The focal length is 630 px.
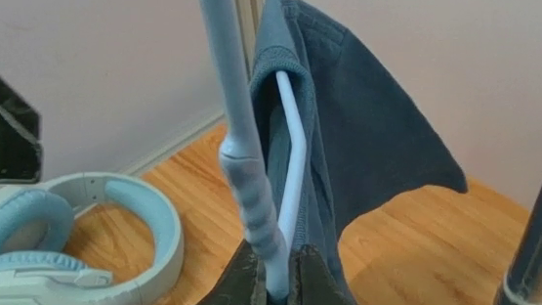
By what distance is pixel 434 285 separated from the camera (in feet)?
1.943

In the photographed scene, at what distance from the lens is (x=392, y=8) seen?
0.651 m

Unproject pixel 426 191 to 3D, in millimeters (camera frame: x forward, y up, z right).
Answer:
(681, -43, 170)

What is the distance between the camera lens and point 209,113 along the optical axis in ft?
2.848

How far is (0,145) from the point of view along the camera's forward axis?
180 mm

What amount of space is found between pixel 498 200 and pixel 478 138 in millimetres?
71

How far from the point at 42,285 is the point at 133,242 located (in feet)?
0.484

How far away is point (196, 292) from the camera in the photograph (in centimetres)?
61.7

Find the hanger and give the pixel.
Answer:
(234, 56)

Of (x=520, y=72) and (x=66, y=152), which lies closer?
(x=520, y=72)

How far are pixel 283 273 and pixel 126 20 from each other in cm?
65.3

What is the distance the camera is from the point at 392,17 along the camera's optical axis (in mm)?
658

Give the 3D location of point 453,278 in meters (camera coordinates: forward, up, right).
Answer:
(0.595, -0.121, 0.176)

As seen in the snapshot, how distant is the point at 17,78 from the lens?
2.196 ft

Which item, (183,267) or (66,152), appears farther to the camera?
(66,152)

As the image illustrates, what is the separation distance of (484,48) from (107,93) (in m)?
0.426

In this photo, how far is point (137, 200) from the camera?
67.0 cm
